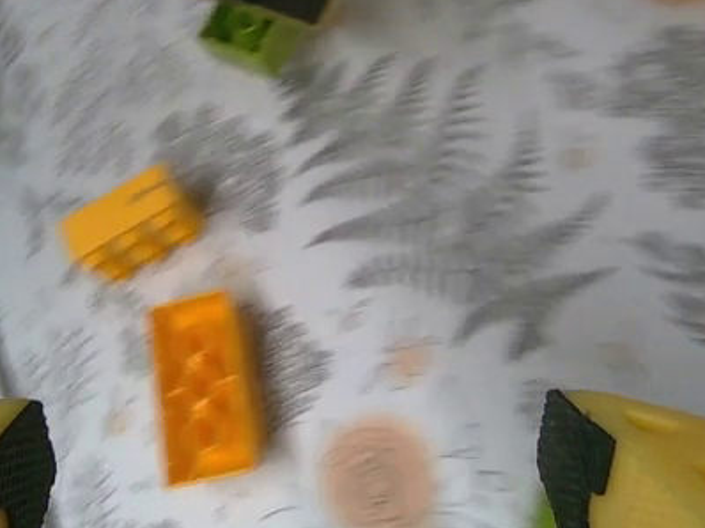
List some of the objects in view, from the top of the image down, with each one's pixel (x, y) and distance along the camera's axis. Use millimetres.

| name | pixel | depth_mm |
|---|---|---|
| orange toy brick | [135, 225] | 264 |
| orange toy brick | [209, 408] | 241 |

